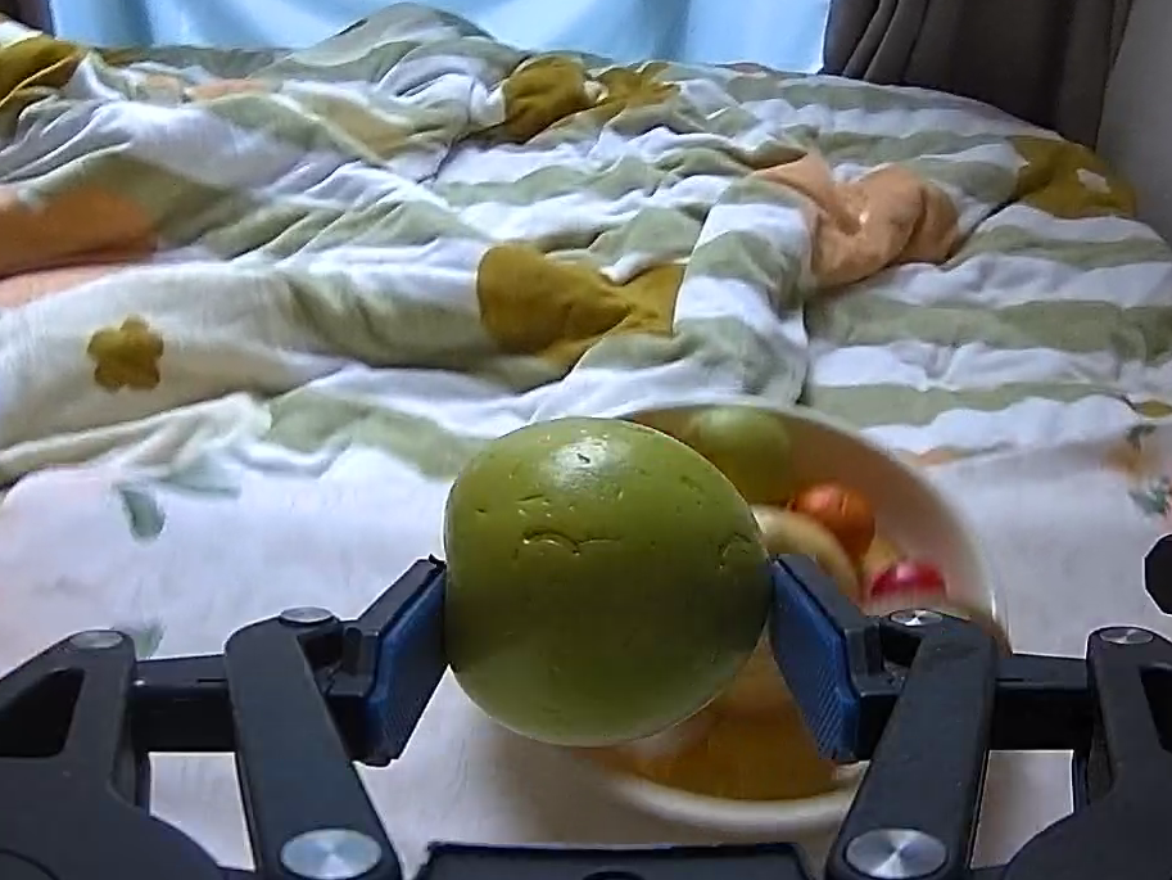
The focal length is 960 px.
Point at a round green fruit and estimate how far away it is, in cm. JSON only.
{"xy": [605, 581], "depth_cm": 12.3}
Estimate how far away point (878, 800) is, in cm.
6.9
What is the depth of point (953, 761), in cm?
7.4
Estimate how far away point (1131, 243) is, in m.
0.94
